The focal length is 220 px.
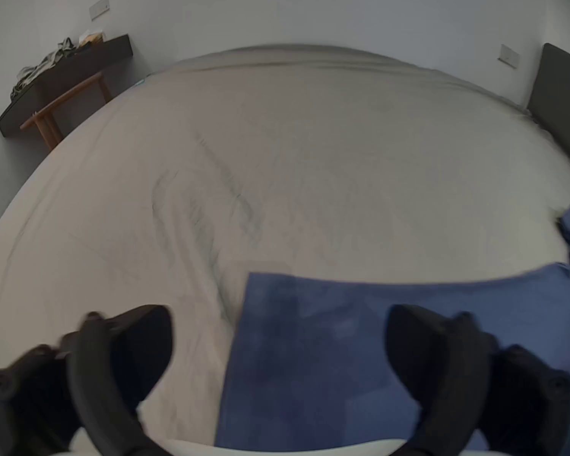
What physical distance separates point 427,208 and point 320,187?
0.11m

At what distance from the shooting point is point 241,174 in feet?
0.72

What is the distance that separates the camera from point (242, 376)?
11.4 centimetres

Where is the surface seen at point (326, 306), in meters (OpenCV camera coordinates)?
(0.029, 0.054, 0.141)

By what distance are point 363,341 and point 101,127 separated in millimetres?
617

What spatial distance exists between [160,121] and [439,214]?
1.466 feet

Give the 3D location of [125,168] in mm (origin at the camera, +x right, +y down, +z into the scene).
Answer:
(-223, -78, 240)

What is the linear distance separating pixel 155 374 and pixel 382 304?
141 millimetres

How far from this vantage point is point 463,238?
0.547 ft

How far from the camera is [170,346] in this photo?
79mm

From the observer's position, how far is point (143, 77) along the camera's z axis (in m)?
0.82

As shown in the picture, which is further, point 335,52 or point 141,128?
point 335,52

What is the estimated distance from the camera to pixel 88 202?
0.668 feet

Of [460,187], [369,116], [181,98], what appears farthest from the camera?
[181,98]

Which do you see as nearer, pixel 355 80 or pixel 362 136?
pixel 362 136

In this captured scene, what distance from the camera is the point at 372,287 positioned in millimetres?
148

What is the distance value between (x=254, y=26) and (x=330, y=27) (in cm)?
32.6

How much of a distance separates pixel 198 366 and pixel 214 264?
7.7cm

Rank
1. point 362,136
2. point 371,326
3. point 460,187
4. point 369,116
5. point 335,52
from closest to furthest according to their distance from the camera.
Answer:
point 371,326
point 460,187
point 362,136
point 369,116
point 335,52

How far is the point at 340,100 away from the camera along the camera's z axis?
34.2 centimetres

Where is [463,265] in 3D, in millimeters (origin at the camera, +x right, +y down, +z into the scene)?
(161, 38, 151)

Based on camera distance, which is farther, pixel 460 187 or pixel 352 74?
pixel 352 74

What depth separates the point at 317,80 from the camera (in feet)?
1.36
